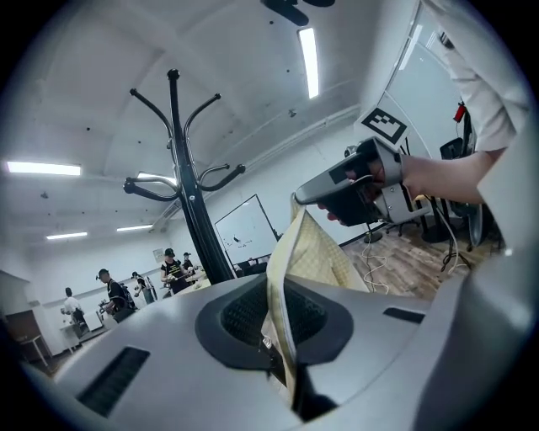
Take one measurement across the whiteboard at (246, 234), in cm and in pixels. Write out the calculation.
True size ~ 88.9 cm
Endpoints: (234, 208), (257, 258)
Size in pixels = sqrt((257 - 234)**2 + (258 - 208)**2) = 55 px
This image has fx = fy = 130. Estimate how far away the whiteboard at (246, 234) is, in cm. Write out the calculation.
Depth = focal length * true size / size in pixels = 130 * 88.9 / 55 = 210.1 cm
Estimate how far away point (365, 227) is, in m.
2.523
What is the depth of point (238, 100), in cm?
208.6
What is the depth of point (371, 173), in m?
0.134
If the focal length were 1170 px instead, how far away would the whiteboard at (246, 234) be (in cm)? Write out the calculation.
Depth = focal length * true size / size in pixels = 1170 * 88.9 / 55 = 1891.1 cm
